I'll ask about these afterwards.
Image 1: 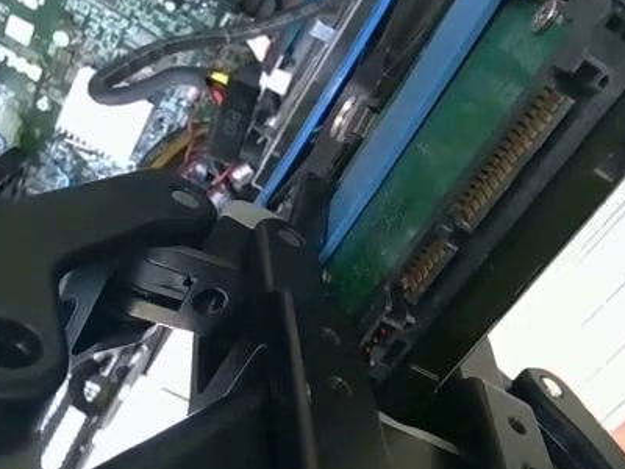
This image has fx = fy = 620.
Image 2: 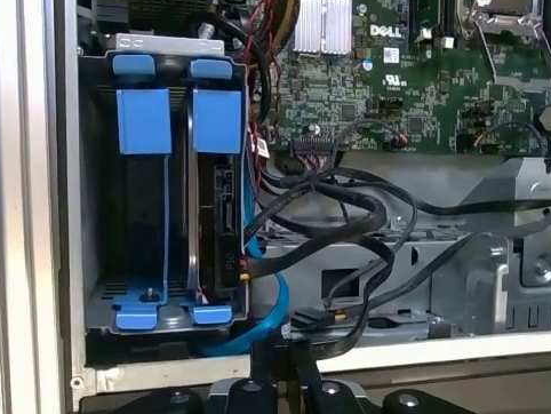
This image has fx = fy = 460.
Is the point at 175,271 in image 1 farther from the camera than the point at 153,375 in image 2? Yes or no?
no
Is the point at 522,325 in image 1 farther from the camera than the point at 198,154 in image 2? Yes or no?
yes
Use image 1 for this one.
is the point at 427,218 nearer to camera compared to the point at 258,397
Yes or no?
no
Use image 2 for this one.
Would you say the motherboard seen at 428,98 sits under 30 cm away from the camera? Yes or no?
no
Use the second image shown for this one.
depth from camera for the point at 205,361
approximately 17.7 cm
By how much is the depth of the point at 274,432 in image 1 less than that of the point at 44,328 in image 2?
23.1 cm
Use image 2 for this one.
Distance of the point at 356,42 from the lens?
approximately 35.0 cm
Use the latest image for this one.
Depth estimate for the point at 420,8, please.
approximately 35.1 cm
